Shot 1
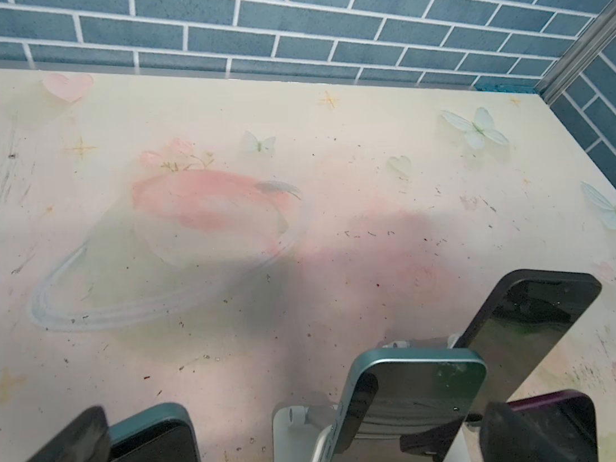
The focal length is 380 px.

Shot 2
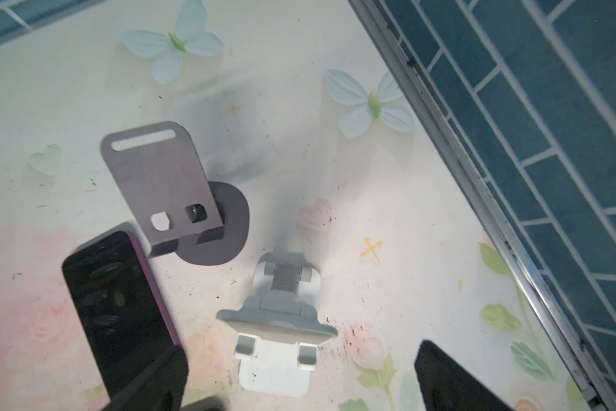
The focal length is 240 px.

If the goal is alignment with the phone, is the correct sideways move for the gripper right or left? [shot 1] Right.
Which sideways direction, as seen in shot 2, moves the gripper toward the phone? Left.
